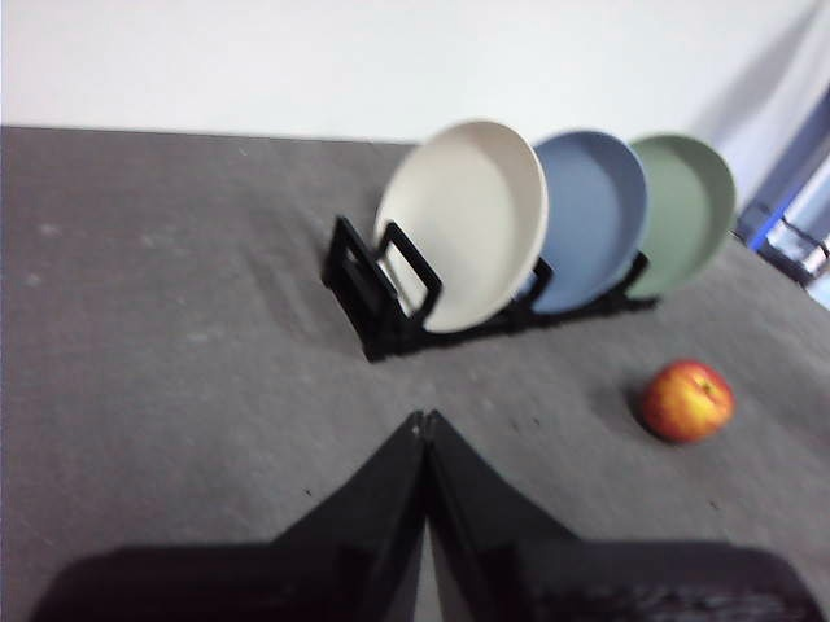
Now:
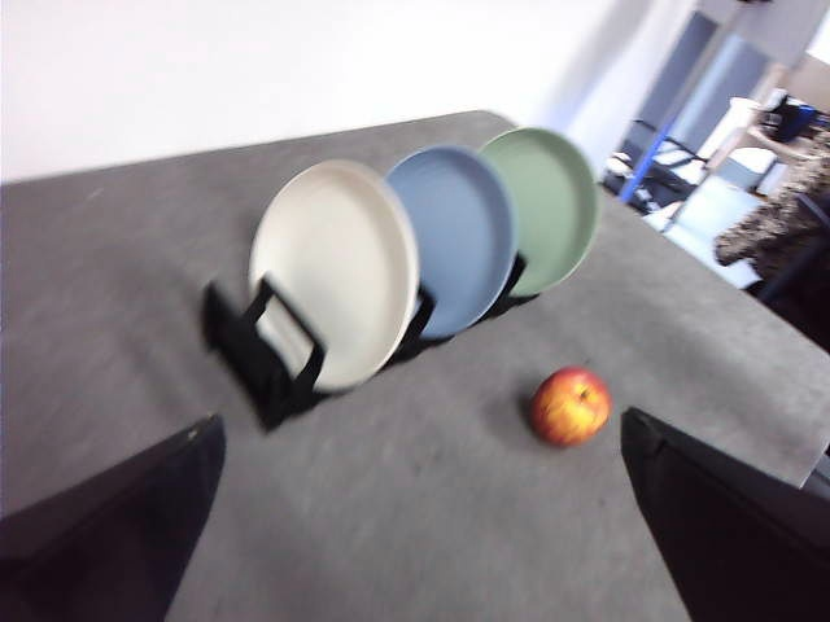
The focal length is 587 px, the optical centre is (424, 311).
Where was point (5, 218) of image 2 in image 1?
[167, 154]
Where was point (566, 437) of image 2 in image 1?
[680, 428]
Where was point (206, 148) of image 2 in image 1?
[345, 136]
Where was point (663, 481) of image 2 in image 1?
on the gripper
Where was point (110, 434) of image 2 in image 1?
[229, 331]
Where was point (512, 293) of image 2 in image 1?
[628, 293]
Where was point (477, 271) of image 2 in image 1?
[600, 249]
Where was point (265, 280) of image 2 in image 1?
[391, 223]
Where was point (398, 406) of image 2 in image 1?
[501, 370]
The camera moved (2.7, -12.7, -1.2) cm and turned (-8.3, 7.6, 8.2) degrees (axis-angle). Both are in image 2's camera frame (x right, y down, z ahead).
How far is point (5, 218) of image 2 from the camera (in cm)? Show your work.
In image 1: (167, 154)
Lens distortion: small
With the camera's turn undone = (167, 154) rotated by (8.3, -7.6, -8.2) degrees = (23, 93)
Disparity in y = 93 − 218 = -125 px
Pixels from centre = 93 − 311 = -218 px
Depth = (focal length × move down − pixels from centre × move ahead) / disparity = (587 × (-12.7) − (-218) × (-1.2)) / (-125) = (-7454.9 − 261.6) / (-125) = -7716.5 / (-125) = 61.7 cm
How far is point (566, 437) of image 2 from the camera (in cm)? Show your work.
In image 1: (680, 428)
Lens distortion: small
With the camera's turn undone = (680, 428) rotated by (8.3, -7.6, -8.2) degrees = (596, 308)
Disparity in y = 308 − 437 = -129 px
Pixels from centre = 308 − 311 = -3 px
Depth = (focal length × move down − pixels from centre × move ahead) / disparity = (587 × (-12.7) − (-3) × (-1.2)) / (-129) = (-7454.9 − 3.6) / (-129) = -7458.5 / (-129) = 57.8 cm
